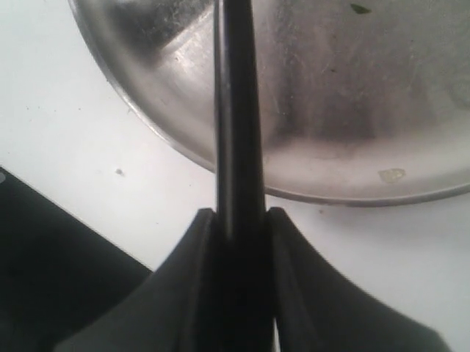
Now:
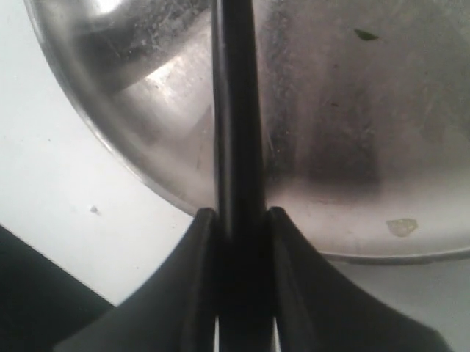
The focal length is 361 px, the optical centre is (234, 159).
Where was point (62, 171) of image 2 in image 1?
[90, 137]
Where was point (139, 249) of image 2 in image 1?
[159, 206]
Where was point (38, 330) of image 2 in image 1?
[64, 283]
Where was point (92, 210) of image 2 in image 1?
[117, 172]
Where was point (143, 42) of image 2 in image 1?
[165, 19]
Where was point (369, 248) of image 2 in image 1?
[366, 193]
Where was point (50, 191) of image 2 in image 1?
[79, 155]
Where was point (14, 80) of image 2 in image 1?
[47, 56]
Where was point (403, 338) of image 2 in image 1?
on the gripper
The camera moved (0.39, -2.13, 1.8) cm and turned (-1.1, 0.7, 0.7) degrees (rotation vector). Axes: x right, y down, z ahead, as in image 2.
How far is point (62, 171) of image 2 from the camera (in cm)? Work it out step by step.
Same point in image 1: (90, 137)
Lens distortion: small
Without the rotation = (90, 137) rotated by (1.1, -0.7, -0.7) degrees = (84, 132)
Parallax in y = 132 − 171 = -39 px
Pixels from centre = 132 − 159 = -27 px
Depth = (focal length × move down − pixels from centre × move ahead) / parallax = (361 × (-2.13) − (-27) × 1.8) / (-39) = (-768.93 − (-48.6)) / (-39) = -720.33 / (-39) = 18.5 cm
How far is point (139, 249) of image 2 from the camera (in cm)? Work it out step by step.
Same point in image 1: (159, 206)
Lens distortion: small
Without the rotation = (159, 206) rotated by (1.1, -0.7, -0.7) degrees = (155, 200)
Parallax in y = 200 − 249 = -49 px
Pixels from centre = 200 − 159 = 41 px
Depth = (focal length × move down − pixels from centre × move ahead) / parallax = (361 × (-2.13) − 41 × 1.8) / (-49) = (-768.93 − 73.8) / (-49) = -842.73 / (-49) = 17.2 cm
